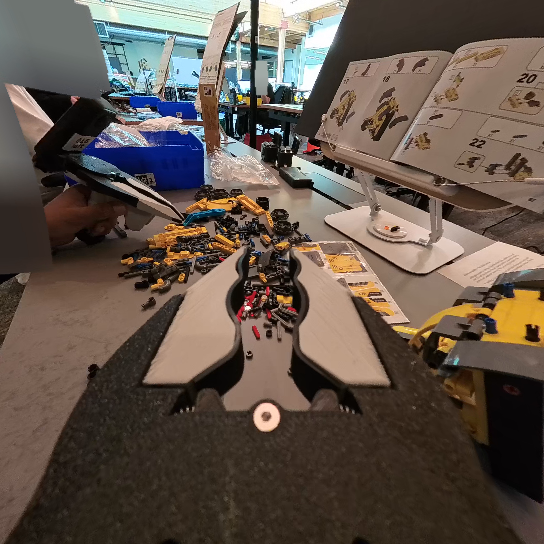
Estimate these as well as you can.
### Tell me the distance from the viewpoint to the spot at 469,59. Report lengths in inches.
Close to 9.7in.

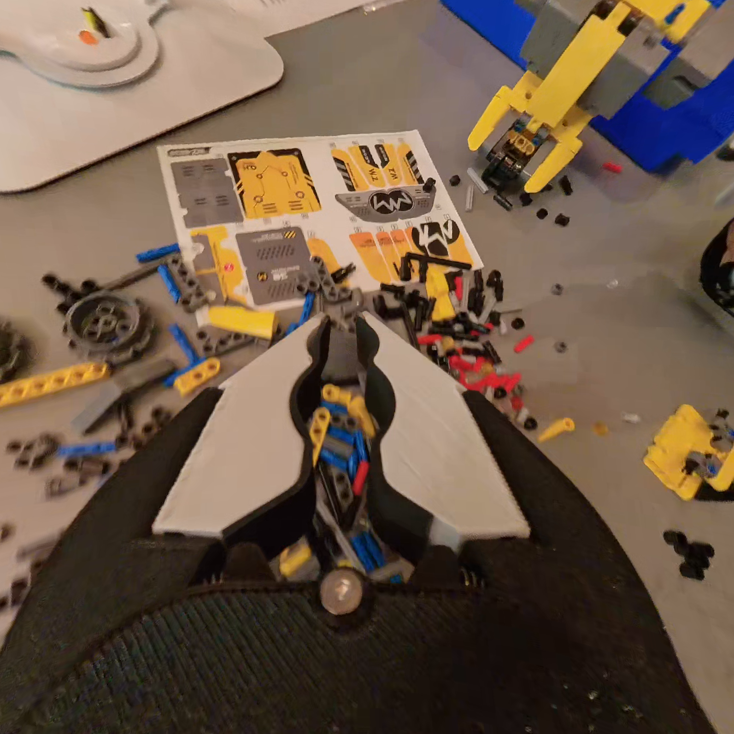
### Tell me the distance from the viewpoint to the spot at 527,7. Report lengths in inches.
Close to 9.1in.

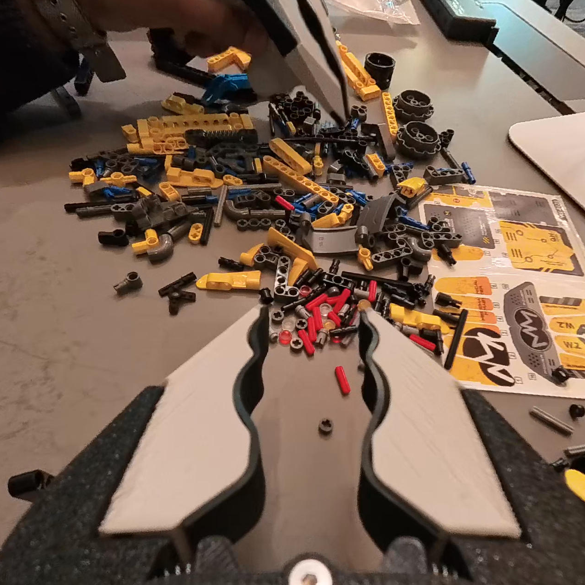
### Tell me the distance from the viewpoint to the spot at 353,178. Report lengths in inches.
Close to 12.4in.

